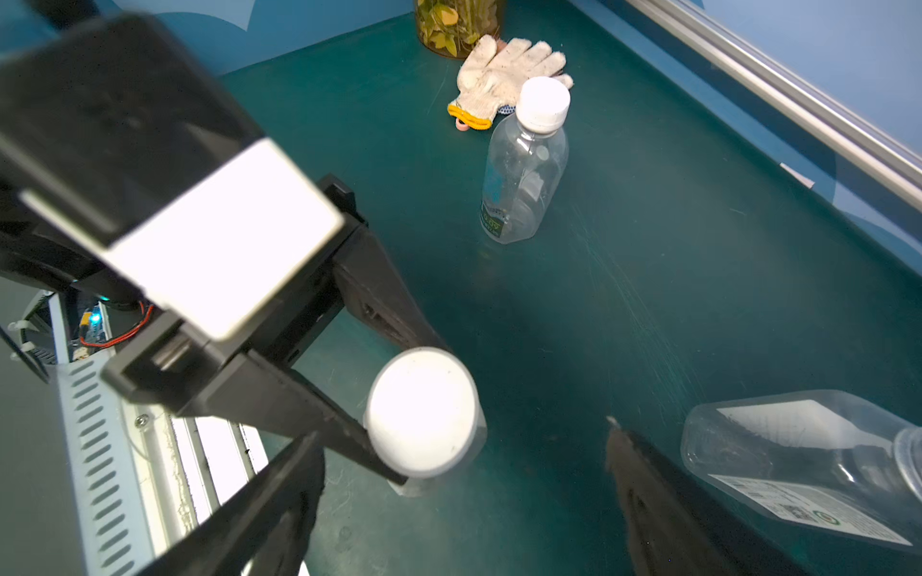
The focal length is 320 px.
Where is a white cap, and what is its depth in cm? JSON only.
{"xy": [542, 106], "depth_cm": 24.7}
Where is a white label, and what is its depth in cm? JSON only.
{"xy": [805, 505], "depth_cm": 22.3}
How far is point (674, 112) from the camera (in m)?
0.515
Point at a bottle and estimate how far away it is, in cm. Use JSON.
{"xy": [526, 157], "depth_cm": 27.2}
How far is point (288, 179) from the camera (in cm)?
6.3
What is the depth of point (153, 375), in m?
0.112
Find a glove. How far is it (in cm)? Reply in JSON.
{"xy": [494, 75], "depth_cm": 47.5}
